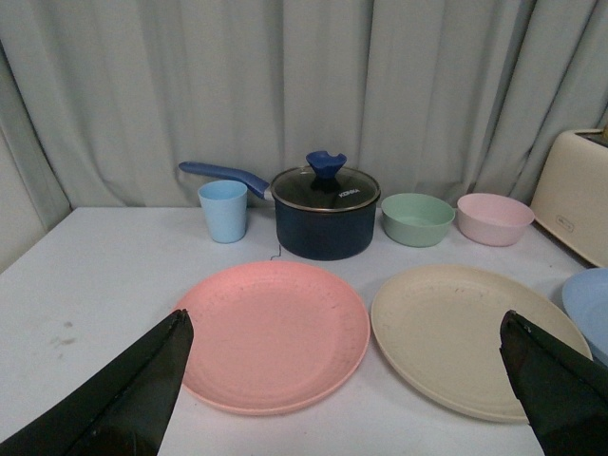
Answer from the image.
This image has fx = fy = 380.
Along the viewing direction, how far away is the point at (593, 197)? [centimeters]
54.5 centimeters
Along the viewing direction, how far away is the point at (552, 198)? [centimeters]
62.5 centimeters
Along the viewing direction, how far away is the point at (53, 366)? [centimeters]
40.8 centimeters
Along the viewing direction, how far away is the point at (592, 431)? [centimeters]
7.2 centimeters
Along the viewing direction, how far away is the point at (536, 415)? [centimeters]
8.6 centimeters
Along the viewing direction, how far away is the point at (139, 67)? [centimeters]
55.3 centimeters
